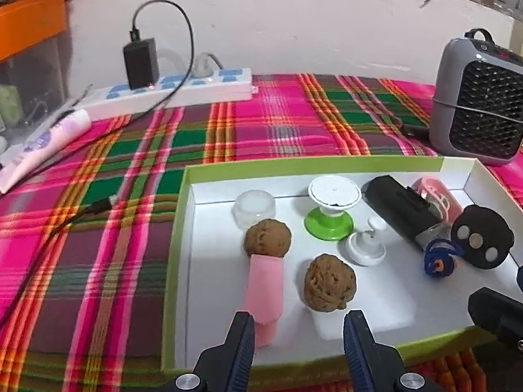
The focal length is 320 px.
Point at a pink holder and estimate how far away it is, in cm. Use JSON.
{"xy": [435, 194], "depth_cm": 22.8}
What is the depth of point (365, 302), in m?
0.18
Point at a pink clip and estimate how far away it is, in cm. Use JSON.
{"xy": [264, 291], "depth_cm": 15.3}
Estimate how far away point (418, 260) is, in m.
0.20
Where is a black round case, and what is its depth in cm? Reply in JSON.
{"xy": [481, 236], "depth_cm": 19.2}
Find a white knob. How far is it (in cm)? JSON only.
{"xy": [366, 244], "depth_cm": 18.7}
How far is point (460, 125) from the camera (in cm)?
27.0
